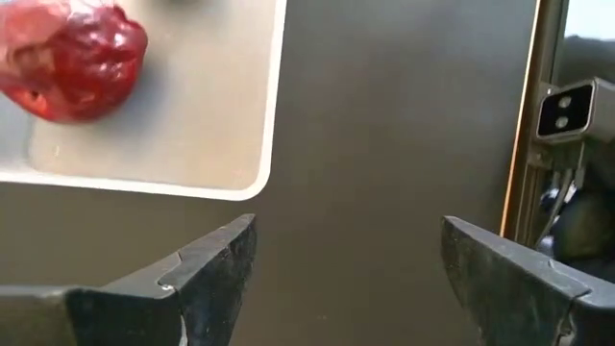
Question: Toward which side of the frame must the red pepper at (71,65) be moved to get to the tray at (183,144)? Say left or right.
Answer: right

Question: Starting at the tray at (183,144) in the picture, would you move down or up to reach the red pepper at (71,65)?
Answer: up

